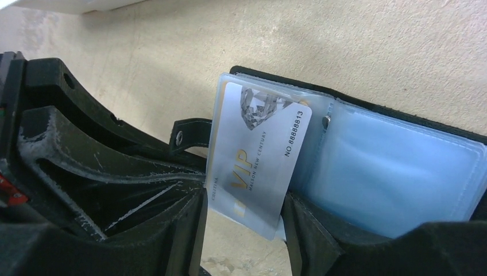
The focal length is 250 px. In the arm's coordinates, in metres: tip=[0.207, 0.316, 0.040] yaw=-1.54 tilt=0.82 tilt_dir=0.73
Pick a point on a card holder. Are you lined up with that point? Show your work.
Card holder: at (396, 175)
Spot straight below the gripper: (248, 183)
Offset right in the image: about 0.076 m
Offset up in the image: about 0.018 m
Image right, in the arm's axes = (cos(yaw), sin(yaw)) = (cos(-1.54), sin(-1.54)) = (0.031, -1.000)
Image up, in the arm's axes = (-sin(yaw), cos(yaw)) = (1.000, 0.031)
Move = offset right * image right + offset up * image up = 0.076 * (0.031, -1.000) + 0.018 * (1.000, 0.031) = (0.020, -0.075) m
Target = tip + move = (0.207, 0.316) + (0.020, -0.075) = (0.227, 0.241) m
Length of the move = sqrt(0.020^2 + (-0.075)^2) = 0.078 m
Lined up (within 0.02 m)? 0.078 >= 0.02, so no
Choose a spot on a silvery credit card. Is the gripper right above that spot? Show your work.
Silvery credit card: at (261, 121)
Spot straight below the gripper: (248, 183)
Offset right in the image: about 0.009 m
Offset up in the image: about 0.039 m
Image right, in the arm's axes = (cos(yaw), sin(yaw)) = (cos(-1.54), sin(-1.54)) = (0.031, -1.000)
Image up, in the arm's axes = (-sin(yaw), cos(yaw)) = (1.000, 0.031)
Move = offset right * image right + offset up * image up = 0.009 * (0.031, -1.000) + 0.039 * (1.000, 0.031) = (0.039, -0.008) m
Target = tip + move = (0.207, 0.316) + (0.039, -0.008) = (0.246, 0.308) m
Length of the move = sqrt(0.039^2 + (-0.008)^2) = 0.040 m
Lined up (within 0.02 m)? 0.040 >= 0.02, so no
